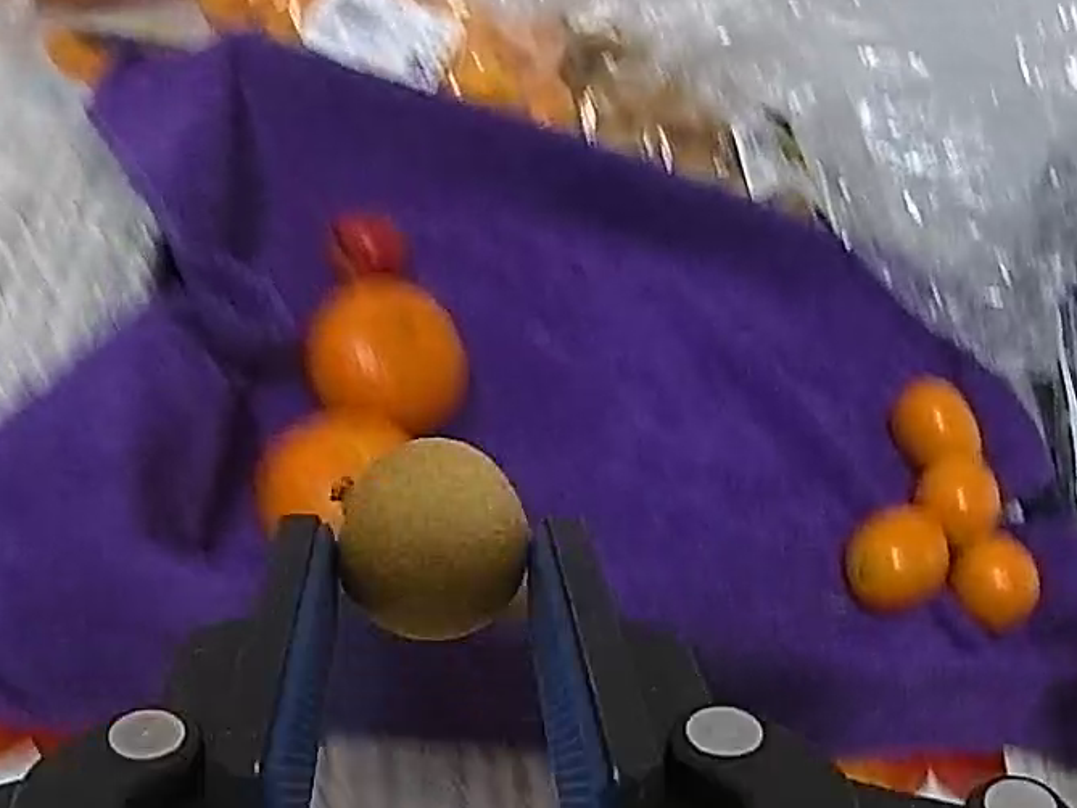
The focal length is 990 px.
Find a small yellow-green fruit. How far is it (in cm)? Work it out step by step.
Pixel: (430, 552)
Opposite edges: (433, 438), (433, 639)
Size in the image = 639 - 438 = 201 px
True size ≈ 2.5 cm
Depth = focal length * true size / size in the image = 990 * 2.5 / 201 = 12.3 cm
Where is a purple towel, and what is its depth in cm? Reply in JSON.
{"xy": [689, 371], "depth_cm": 33.6}
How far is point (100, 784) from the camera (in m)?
0.070
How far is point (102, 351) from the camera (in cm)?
20.2
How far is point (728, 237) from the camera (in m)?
0.380
